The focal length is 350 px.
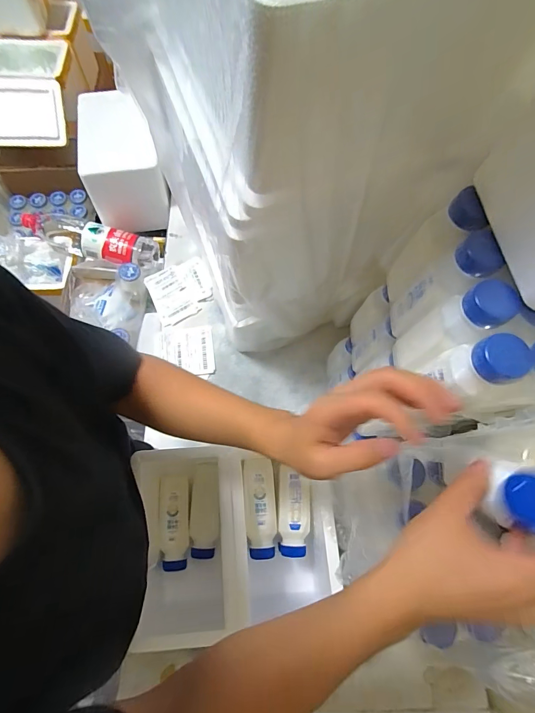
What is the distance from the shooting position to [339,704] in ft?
1.748

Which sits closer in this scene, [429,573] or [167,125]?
[429,573]

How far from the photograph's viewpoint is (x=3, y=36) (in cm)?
92.5

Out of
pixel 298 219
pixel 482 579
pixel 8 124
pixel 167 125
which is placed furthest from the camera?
pixel 8 124

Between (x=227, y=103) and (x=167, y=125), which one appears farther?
(x=167, y=125)

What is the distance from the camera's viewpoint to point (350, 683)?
0.545 metres

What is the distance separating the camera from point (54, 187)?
1003mm

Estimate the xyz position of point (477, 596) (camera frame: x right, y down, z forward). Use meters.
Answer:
(0.135, 0.156, 0.223)

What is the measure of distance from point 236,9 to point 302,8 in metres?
0.046

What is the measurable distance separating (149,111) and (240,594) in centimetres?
75.8

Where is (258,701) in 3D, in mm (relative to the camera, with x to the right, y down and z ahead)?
(-7, 251, 241)

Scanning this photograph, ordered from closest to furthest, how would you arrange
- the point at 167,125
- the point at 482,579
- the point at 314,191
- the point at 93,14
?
the point at 482,579, the point at 314,191, the point at 93,14, the point at 167,125

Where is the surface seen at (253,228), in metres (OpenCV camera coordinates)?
(-0.015, -0.127, 0.360)

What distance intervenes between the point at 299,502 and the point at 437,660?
346mm

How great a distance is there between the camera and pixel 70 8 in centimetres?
95.0

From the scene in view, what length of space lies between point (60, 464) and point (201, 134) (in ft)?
1.175

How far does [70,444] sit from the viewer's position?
0.268m

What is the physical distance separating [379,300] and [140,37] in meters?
0.455

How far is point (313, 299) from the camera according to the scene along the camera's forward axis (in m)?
0.561

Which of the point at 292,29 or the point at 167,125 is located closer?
the point at 292,29

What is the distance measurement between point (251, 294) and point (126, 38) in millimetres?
366

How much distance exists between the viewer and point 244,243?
0.384 meters

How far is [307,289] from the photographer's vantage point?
0.523 m
